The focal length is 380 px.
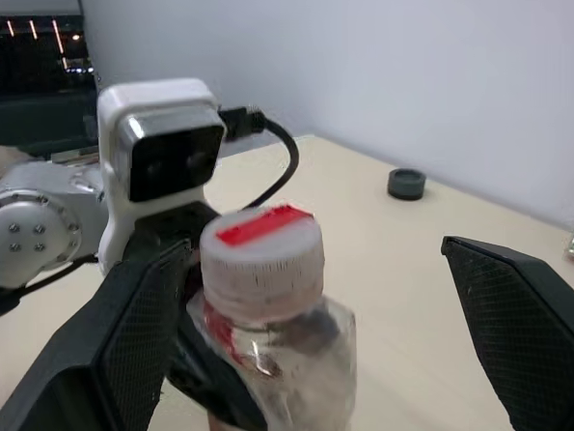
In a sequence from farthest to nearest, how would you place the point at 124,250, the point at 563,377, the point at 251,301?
the point at 124,250, the point at 251,301, the point at 563,377

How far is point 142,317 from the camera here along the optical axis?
0.233ft

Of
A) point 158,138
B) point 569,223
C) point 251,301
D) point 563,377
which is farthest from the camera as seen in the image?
point 569,223

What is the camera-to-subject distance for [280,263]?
0.338 feet

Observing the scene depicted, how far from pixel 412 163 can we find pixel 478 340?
2.267 feet

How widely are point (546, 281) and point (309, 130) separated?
33.45 inches

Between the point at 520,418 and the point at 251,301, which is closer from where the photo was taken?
the point at 520,418

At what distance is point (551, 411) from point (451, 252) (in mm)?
44

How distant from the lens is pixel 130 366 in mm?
66

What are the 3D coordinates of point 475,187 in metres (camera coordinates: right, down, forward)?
(0.327, -0.048, 0.664)

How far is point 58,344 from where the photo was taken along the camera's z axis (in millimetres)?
59

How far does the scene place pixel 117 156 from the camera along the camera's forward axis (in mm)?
148

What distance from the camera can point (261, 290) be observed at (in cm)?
10.5

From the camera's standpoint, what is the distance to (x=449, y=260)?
0.341 ft

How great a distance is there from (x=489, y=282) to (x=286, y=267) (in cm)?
4.9

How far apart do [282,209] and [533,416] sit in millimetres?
87

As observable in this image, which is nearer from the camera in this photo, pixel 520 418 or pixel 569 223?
pixel 520 418

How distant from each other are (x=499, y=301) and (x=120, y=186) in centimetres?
14.6

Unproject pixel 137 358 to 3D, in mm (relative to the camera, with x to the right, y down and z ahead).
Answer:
(-27, 26, 68)

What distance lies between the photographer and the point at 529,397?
7.0 cm

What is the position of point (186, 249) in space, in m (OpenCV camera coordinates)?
(-0.027, 0.009, 0.100)

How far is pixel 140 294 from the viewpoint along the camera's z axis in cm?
7.1
